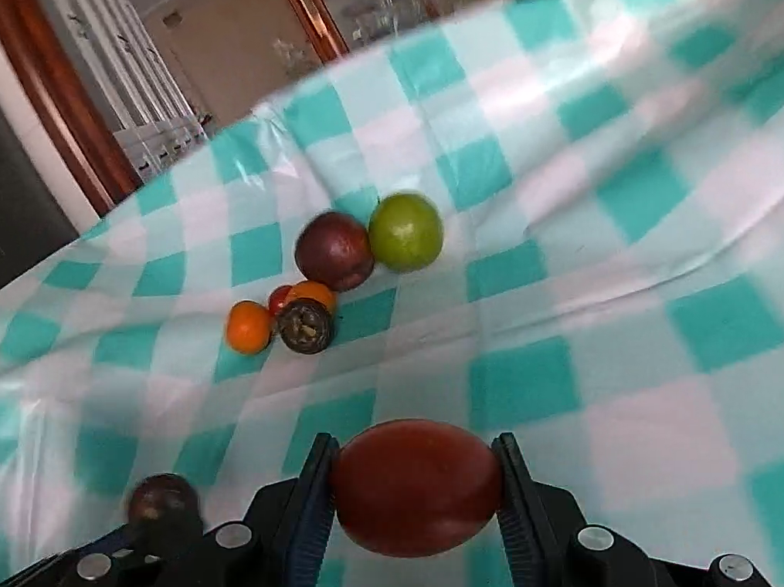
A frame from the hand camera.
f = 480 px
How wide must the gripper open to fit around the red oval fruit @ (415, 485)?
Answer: 3.9 centimeters
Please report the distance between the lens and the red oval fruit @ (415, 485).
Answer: 9.9 centimeters
